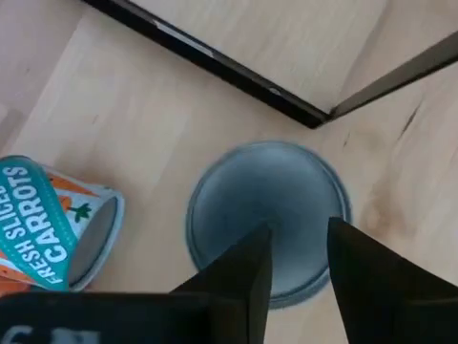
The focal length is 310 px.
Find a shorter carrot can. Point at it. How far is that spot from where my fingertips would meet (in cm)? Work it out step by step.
Where the fingertips would meet: at (298, 229), depth ≈ 11.0 cm
Shorter carrot can: at (43, 218), depth ≈ 15.2 cm
Ahead = object depth − fingertip depth = 15.2 − 11.0 = 4.2 cm
Right of the fingertips ≈ -12.2 cm
Down from the fingertips ≈ 0.2 cm
Straight-line distance = √(ahead² + right² + down²) = √(4.2² + (-12.2)² + 0.2²) = 12.9 cm
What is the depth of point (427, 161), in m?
0.25
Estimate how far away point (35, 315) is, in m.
0.04
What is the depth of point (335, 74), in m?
0.20
